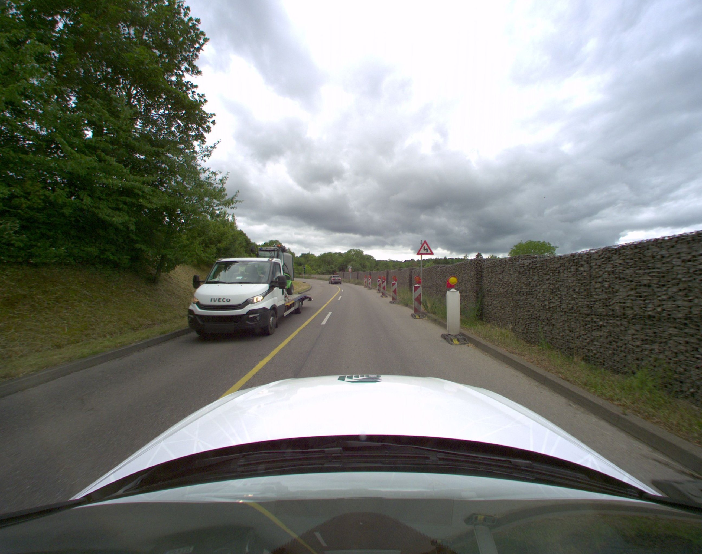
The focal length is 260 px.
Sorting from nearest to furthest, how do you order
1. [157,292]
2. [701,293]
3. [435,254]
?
[701,293] < [157,292] < [435,254]

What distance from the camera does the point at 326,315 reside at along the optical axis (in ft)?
35.1

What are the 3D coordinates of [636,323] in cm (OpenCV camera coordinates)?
(374, 63, 350)

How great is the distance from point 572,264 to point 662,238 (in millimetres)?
1333

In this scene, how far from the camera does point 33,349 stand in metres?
5.10

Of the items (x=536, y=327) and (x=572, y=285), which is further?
(x=536, y=327)

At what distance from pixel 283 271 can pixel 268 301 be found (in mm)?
1716

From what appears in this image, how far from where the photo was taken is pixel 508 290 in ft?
22.4

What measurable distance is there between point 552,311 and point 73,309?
431 inches

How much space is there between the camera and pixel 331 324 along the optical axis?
27.6 feet

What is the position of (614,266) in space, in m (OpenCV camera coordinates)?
(3.76, -0.13, 3.82)

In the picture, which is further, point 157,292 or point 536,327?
point 157,292

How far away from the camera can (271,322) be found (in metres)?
7.15

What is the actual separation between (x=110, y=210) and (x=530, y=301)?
11.8 meters

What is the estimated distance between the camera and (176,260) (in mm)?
10304

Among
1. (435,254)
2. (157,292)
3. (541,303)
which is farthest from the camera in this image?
(435,254)

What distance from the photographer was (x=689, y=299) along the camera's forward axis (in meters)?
2.95

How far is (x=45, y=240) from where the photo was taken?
726cm

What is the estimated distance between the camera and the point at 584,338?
431cm

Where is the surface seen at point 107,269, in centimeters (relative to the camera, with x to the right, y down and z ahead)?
(-811, -21, 857)

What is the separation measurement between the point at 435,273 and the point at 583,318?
8219mm

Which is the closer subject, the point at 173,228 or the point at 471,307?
the point at 471,307

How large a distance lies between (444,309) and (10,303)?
10.4 m
